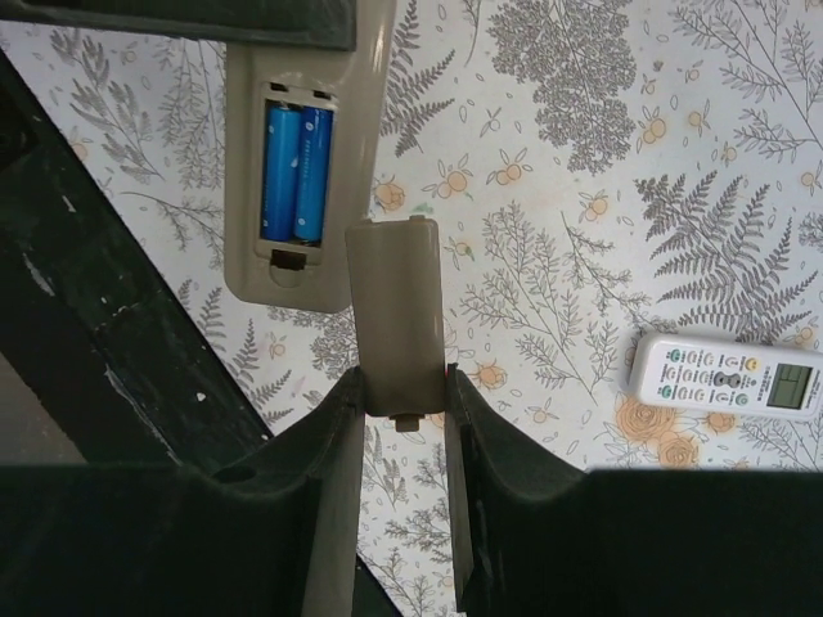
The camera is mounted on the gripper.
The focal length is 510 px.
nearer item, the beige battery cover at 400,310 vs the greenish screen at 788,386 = beige battery cover
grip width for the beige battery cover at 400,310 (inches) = 0.9
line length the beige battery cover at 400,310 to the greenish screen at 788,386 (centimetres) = 33.1
